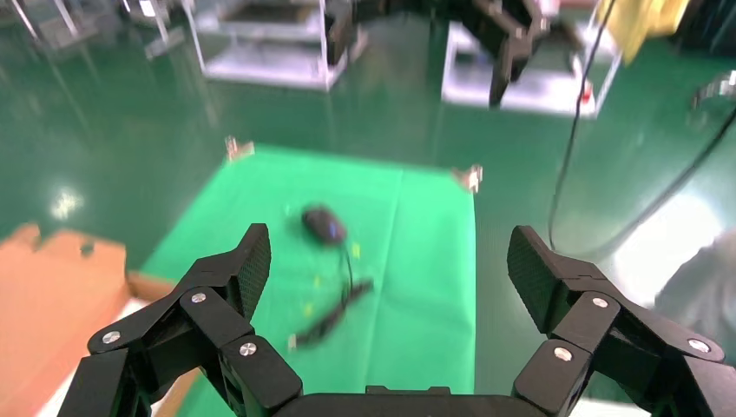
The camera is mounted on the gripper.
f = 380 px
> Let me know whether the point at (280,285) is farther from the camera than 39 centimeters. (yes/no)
yes
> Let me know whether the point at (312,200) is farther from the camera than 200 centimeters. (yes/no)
no
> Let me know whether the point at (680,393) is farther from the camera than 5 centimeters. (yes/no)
yes
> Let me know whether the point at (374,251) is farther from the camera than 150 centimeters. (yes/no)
no
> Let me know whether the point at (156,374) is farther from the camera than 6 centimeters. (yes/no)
yes
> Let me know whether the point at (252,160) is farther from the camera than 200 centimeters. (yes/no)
no
